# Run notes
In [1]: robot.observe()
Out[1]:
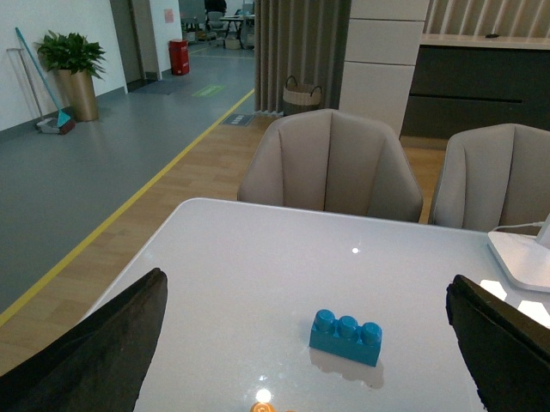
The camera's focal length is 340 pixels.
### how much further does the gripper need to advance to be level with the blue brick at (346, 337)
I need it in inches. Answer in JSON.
{"result_in": 9.1}

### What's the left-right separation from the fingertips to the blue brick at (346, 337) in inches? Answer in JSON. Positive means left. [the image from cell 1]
{"left_in": -3.4}

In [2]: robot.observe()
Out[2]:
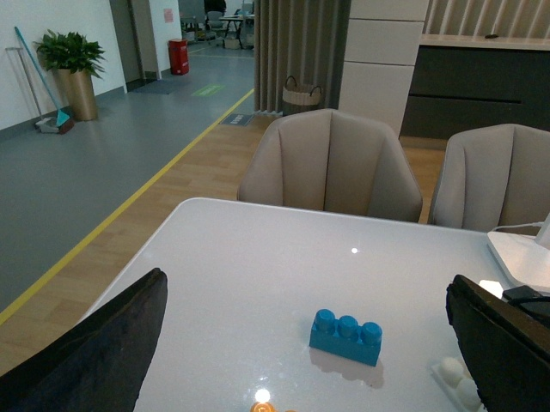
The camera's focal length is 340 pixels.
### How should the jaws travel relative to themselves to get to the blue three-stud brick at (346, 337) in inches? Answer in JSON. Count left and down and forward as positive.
{"left_in": -3.4, "down_in": 11.9, "forward_in": 9.1}

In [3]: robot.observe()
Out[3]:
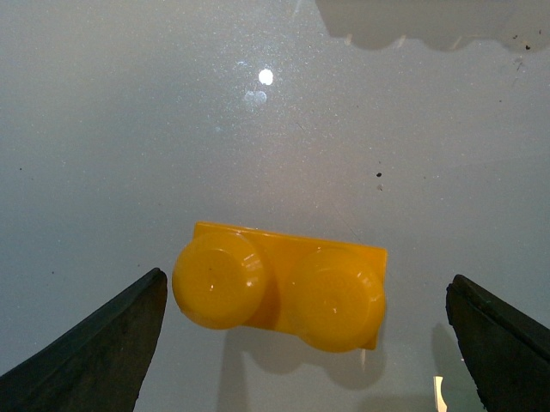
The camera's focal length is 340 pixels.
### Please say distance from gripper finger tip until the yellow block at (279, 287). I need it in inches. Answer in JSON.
{"result_in": 0.3}

